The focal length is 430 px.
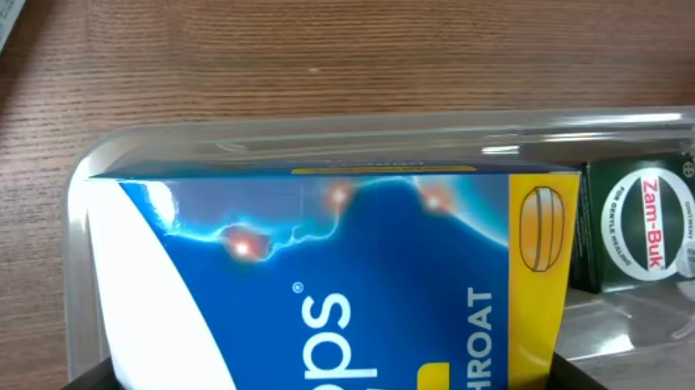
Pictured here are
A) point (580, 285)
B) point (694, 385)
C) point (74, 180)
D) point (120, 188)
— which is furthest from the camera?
point (694, 385)

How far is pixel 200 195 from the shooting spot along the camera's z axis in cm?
6.4

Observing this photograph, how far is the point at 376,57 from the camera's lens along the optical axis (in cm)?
21.4

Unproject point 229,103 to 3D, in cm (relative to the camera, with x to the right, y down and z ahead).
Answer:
(-5.6, -4.4, 20.2)

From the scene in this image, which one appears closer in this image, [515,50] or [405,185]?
[405,185]

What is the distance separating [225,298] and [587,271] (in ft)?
0.630

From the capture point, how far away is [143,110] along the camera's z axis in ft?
0.640

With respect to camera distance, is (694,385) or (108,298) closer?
(108,298)

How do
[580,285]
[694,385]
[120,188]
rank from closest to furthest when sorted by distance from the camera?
[120,188] < [580,285] < [694,385]

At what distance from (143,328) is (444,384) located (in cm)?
4.9

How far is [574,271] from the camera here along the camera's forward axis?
0.212 m

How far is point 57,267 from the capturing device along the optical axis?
0.185 m

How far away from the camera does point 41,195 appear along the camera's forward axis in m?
0.185

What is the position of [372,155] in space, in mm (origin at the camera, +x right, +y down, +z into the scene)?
(12, -19, 212)

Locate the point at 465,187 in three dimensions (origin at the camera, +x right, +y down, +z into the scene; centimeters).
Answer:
(1.8, -0.1, 6.6)

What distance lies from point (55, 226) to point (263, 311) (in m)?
0.167

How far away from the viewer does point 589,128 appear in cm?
23.3

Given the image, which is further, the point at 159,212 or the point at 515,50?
the point at 515,50

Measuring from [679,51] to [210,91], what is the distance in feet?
0.855

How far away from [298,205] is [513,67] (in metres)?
0.200

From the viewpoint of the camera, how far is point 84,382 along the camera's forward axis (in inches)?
2.64

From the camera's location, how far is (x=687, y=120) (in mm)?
246
